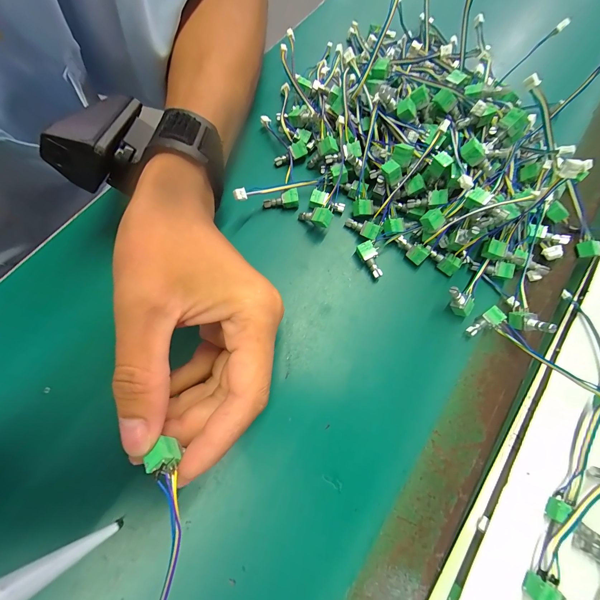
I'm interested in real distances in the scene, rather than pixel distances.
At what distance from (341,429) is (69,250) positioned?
23.7 centimetres

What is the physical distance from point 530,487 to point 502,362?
0.079 metres

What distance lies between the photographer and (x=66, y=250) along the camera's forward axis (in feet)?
0.690

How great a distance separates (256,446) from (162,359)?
0.094 m

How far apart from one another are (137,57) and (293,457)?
300 mm

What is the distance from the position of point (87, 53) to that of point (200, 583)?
1.139 ft

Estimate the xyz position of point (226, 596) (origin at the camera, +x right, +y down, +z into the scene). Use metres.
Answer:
(-0.040, 0.163, 0.153)

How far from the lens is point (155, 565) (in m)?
0.160

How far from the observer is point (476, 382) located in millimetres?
196

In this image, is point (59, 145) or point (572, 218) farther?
point (572, 218)

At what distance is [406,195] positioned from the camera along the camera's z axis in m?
0.223

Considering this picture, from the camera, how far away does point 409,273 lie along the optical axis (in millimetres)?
220

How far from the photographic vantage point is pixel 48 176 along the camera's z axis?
226mm

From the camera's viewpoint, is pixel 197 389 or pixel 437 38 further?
pixel 437 38

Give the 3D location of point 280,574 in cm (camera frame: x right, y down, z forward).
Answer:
(-1.1, 15.5, 15.9)

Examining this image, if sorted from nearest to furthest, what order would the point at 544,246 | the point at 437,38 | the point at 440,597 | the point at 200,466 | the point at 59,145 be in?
the point at 200,466
the point at 59,145
the point at 440,597
the point at 544,246
the point at 437,38

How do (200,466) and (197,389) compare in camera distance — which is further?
(197,389)

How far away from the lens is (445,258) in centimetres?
21.0

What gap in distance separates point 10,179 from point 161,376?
0.208m

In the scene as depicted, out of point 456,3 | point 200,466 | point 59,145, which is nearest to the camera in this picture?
point 200,466

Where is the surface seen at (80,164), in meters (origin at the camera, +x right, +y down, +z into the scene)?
(-0.122, -0.076, 0.156)

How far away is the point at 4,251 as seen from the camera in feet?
0.744

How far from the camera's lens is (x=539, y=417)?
0.636 ft
